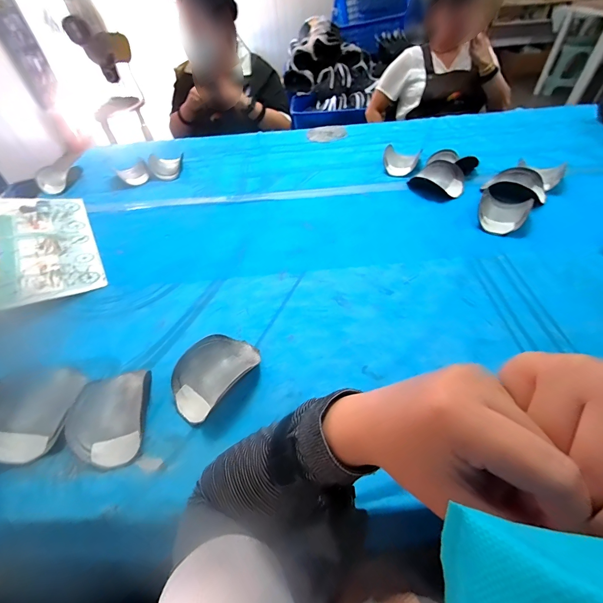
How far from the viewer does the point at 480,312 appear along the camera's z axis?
0.53 meters

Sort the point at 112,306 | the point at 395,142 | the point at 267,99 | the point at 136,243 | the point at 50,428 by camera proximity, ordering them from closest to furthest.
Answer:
1. the point at 50,428
2. the point at 112,306
3. the point at 136,243
4. the point at 395,142
5. the point at 267,99

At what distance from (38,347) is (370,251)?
654mm

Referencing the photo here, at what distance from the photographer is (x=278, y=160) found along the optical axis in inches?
38.12

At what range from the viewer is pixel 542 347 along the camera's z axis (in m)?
0.47

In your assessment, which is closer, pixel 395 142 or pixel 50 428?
pixel 50 428

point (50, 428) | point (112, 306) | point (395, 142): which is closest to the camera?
point (50, 428)

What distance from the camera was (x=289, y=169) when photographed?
0.93m

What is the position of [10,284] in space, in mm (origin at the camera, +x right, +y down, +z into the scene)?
(-577, -34, 593)

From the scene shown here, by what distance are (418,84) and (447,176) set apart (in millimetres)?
874

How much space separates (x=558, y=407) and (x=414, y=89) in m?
1.65

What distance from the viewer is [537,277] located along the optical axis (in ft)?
1.91

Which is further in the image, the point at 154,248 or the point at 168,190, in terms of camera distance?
the point at 168,190

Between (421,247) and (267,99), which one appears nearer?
(421,247)

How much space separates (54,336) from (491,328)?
2.519ft

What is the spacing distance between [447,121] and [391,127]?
196 mm

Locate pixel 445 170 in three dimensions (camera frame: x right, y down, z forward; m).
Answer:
(0.380, -0.345, 0.788)

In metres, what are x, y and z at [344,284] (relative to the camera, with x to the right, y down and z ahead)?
(0.084, -0.034, 0.589)

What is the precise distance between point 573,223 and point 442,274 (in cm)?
33.6

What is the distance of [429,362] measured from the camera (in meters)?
0.47

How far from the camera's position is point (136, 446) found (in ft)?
1.34

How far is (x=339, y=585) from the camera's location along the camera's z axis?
41.6cm

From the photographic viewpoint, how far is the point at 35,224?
738mm
